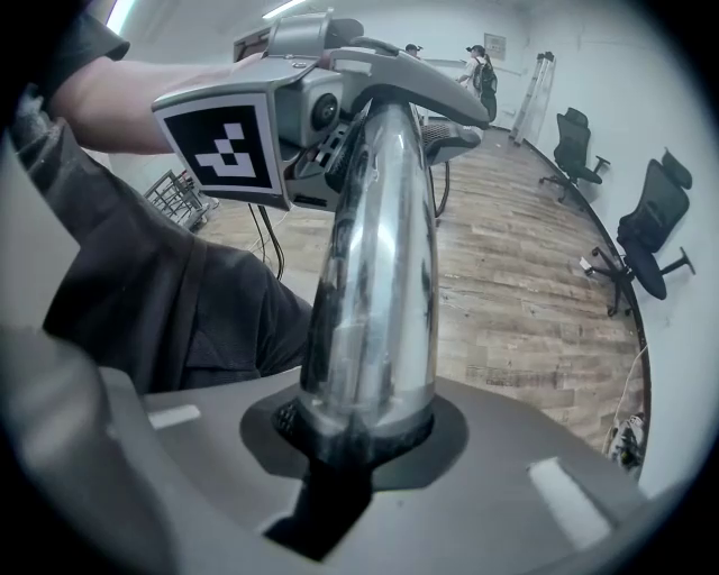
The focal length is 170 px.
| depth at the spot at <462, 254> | 39.5 inches |
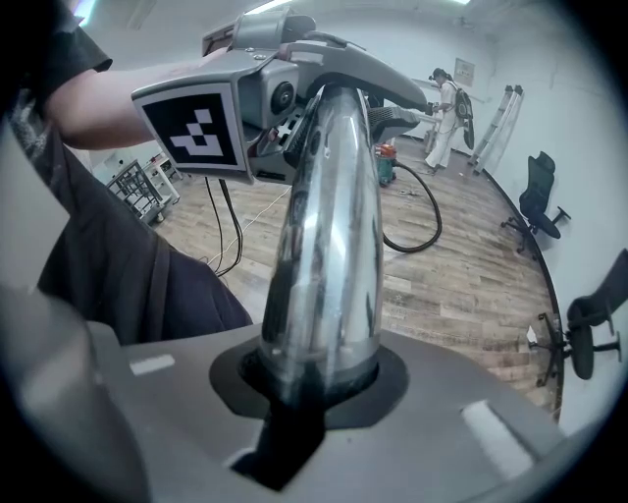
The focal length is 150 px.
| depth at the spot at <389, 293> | 33.7 inches |
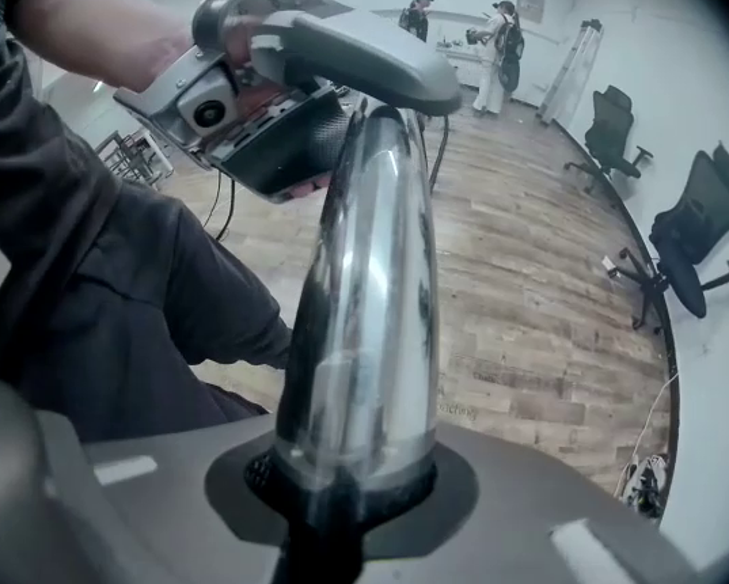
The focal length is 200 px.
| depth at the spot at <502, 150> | 61.7 inches |
